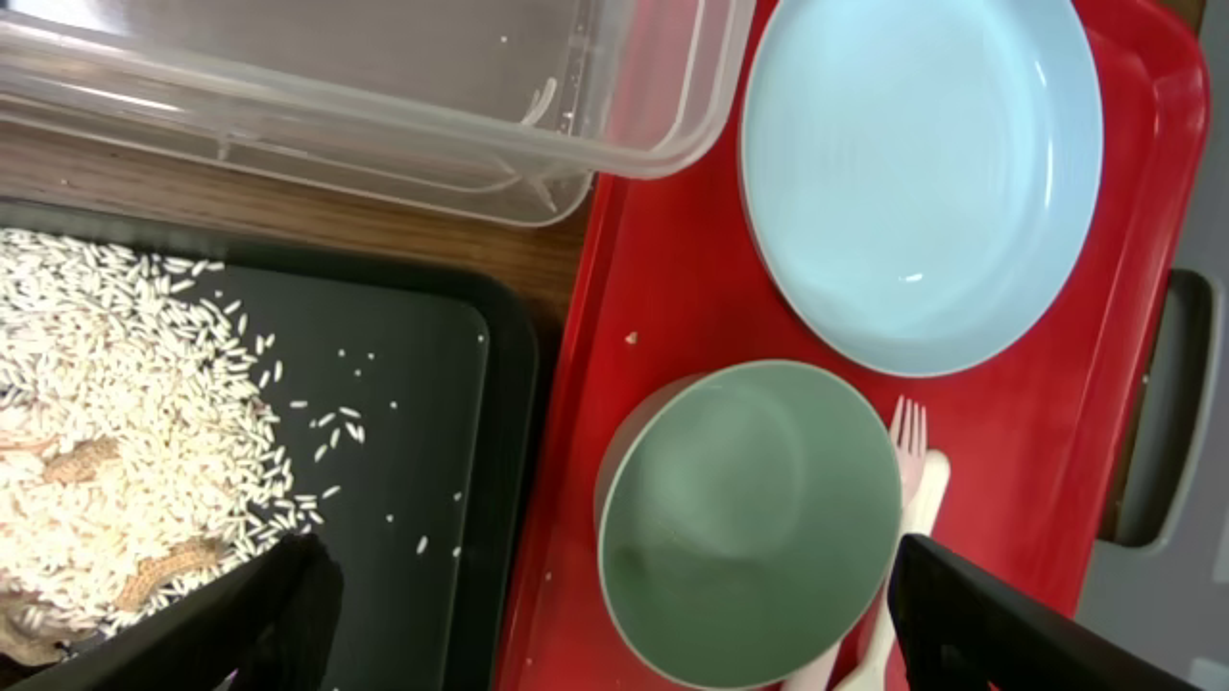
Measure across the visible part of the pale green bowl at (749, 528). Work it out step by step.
True size ≈ 11.8 cm
Edges: (600, 525), (899, 525)
Apparent size = 899 − 600 = 299 px
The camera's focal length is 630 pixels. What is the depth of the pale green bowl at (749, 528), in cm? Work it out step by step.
Depth = focal length × true size / apparent size = 630 × 11.8 / 299 = 24.9 cm
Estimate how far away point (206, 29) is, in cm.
18.6
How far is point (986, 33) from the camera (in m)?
0.270
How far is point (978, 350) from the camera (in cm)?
28.0
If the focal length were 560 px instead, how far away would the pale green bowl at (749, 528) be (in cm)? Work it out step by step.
Depth = focal length × true size / apparent size = 560 × 11.8 / 299 = 22.1 cm
